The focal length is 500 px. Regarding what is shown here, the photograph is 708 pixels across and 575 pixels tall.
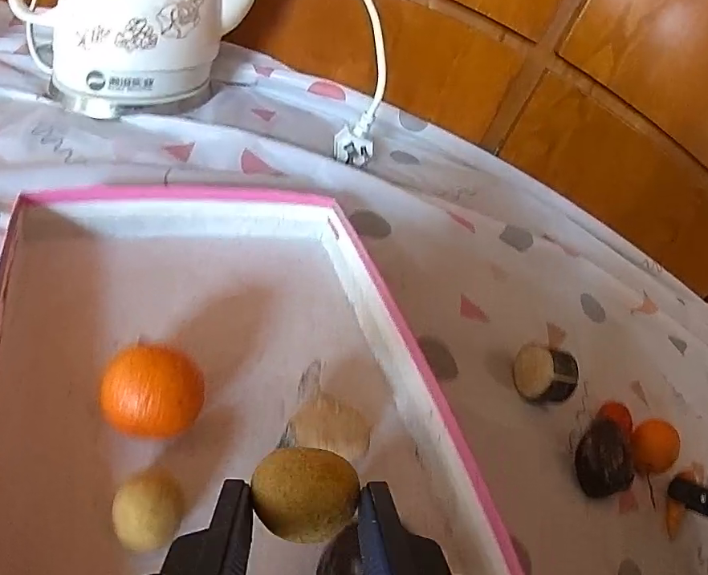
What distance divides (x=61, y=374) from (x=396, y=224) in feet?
0.836

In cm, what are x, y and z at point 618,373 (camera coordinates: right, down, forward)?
(22.8, 6.4, 37.4)

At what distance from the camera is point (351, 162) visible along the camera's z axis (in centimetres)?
41.8

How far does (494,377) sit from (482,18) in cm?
35.9

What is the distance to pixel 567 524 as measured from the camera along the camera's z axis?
9.22 inches

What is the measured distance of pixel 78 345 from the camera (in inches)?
7.69

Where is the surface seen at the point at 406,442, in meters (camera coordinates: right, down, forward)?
(0.026, 0.073, 0.226)

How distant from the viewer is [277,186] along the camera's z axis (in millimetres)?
337

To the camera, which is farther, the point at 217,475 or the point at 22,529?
the point at 217,475

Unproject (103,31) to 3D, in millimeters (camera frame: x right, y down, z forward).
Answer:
(-182, -207, 310)

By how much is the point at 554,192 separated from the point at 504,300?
223 millimetres

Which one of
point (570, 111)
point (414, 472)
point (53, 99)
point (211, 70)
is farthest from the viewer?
point (570, 111)

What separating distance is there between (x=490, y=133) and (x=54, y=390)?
479mm

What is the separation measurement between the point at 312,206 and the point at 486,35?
303 mm

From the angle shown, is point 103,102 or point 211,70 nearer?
point 103,102

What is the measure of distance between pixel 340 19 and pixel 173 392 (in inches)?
16.90

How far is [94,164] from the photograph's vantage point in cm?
29.7

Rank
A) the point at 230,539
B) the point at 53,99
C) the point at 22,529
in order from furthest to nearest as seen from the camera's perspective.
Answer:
the point at 53,99 > the point at 22,529 > the point at 230,539

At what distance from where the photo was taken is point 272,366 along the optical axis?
230mm

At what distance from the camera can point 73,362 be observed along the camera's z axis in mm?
189

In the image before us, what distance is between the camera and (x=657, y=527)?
265mm

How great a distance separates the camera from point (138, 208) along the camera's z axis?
25.3 cm
